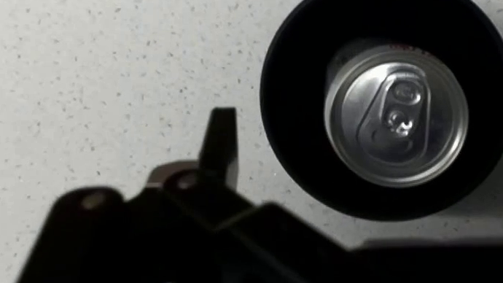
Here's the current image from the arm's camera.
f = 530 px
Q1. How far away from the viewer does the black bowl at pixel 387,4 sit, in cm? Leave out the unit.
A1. 29.1

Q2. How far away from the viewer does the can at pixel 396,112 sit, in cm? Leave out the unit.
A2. 24.1

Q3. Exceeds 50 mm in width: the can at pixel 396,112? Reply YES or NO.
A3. YES

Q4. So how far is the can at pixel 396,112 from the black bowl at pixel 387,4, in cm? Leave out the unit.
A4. 7.5

